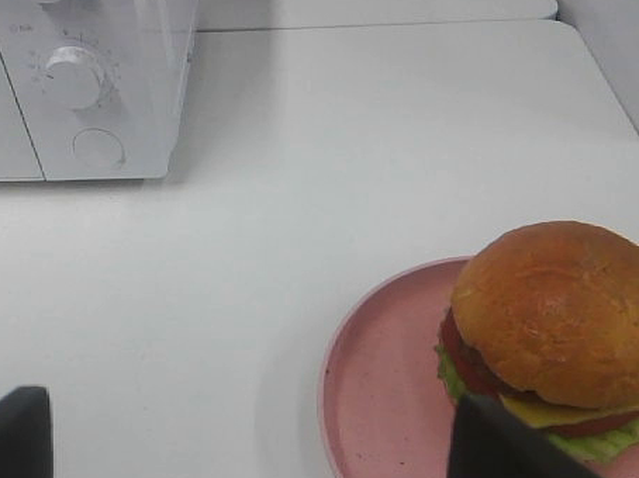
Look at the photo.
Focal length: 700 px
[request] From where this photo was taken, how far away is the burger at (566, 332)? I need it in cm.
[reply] Somewhere near 31.7 cm.
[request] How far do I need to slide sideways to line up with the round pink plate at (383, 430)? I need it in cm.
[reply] Probably 7.2 cm to the right.
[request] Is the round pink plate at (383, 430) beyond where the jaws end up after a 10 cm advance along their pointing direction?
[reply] Yes
